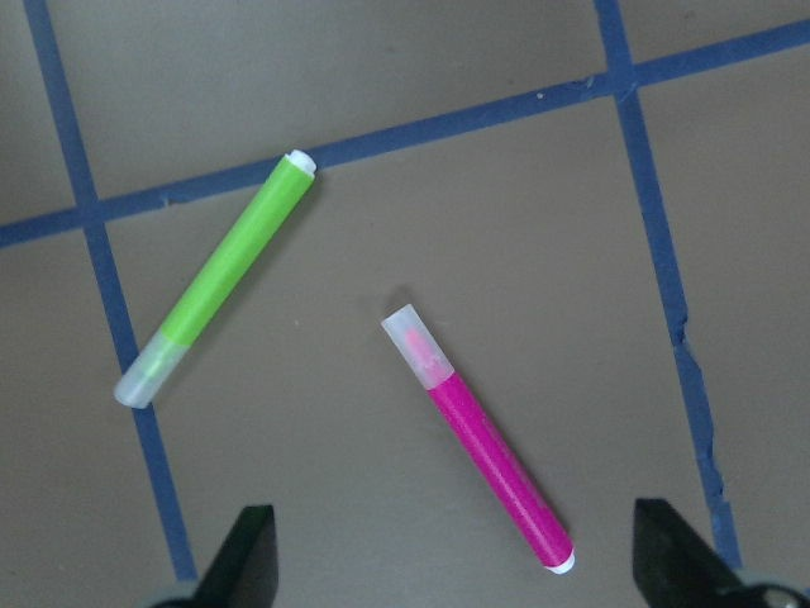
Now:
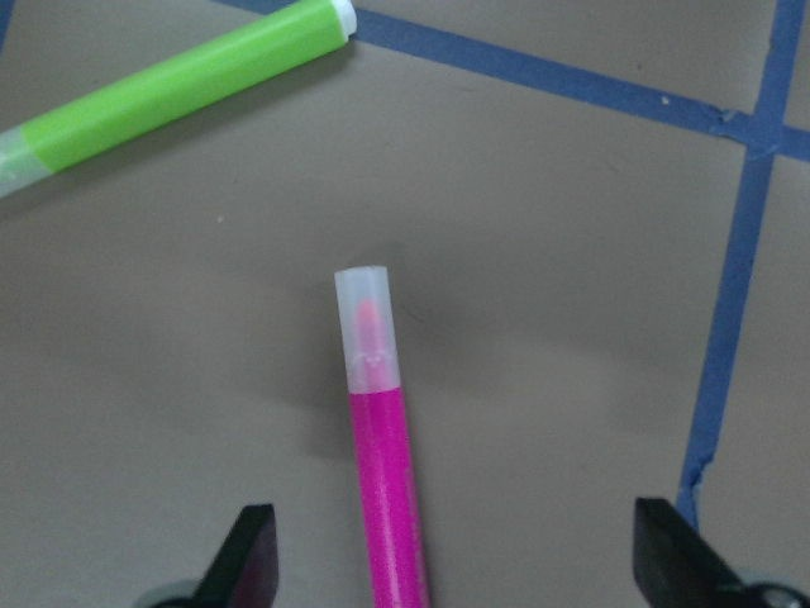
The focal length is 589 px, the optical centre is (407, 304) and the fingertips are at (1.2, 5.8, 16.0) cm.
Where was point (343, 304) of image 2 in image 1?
[396, 339]
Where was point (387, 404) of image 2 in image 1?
[452, 386]
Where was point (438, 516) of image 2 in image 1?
[519, 436]
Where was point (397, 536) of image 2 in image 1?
[497, 462]
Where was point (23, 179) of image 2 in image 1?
[177, 358]
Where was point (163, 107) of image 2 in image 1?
[235, 271]
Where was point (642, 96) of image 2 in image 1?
[523, 102]
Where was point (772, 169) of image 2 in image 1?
[639, 99]
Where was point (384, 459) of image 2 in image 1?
[465, 420]
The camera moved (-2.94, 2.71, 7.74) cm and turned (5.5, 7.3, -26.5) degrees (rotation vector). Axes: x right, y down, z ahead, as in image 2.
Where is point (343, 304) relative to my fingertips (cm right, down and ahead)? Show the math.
Match in image 1: (396, 339)
Lens distortion: small
Without the rotation = (396, 339) rotated by (-5.5, -7.3, 26.5) degrees = (295, 369)
Disparity in y = 369 − 304 = 65 px
Pixels from centre = 369 − 304 = 65 px
Depth = (focal length × move down − pixels from centre × move ahead) ÷ disparity = (589 × 2.71 − 65 × 7.74) ÷ 65 = (1596.19 − 503.1) ÷ 65 = 1093.09 ÷ 65 = 16.8 cm
Right of the camera = (x − centre x) × depth ÷ focal length = (343 − 407) × 16.8 ÷ 589 = -1.8 cm
Down from the camera = (y − centre y) × depth ÷ focal length = (304 − 304) × 16.8 ÷ 589 = 0.0 cm
From the fingertips = (right, down, depth) − fingertips = (-1.8, 0.0, 16.8) − (1.2, 5.8, 16.0) = (-3.0, -5.8, 0.8) cm
Between the fingers? no
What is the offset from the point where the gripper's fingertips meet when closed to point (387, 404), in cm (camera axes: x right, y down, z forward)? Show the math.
Match in image 1: (452, 386)
Lens distortion: small
Without the rotation = (452, 386) rotated by (-5.5, -7.3, 26.5) degrees = (324, 437)
Disparity in x = 324 − 387 = -63 px
Pixels from centre = 324 − 407 = -83 px
Depth = (focal length × move right − pixels from centre × move ahead) ÷ disparity = (589 × (-2.94) − (-83) × 7.74) ÷ (-63) = (-1731.66 − (-642.42)) ÷ (-63) = -1089.24 ÷ (-63) = 17.3 cm
Right of the camera = (x − centre x) × depth ÷ focal length = (387 − 407) × 17.3 ÷ 589 = -0.6 cm
Down from the camera = (y − centre y) × depth ÷ focal length = (404 − 304) × 17.3 ÷ 589 = 2.9 cm
From the fingertips = (right, down, depth) − fingertips = (-0.6, 2.9, 17.3) − (1.2, 5.8, 16.0) = (-1.8, -2.9, 1.3) cm
Between the fingers? no
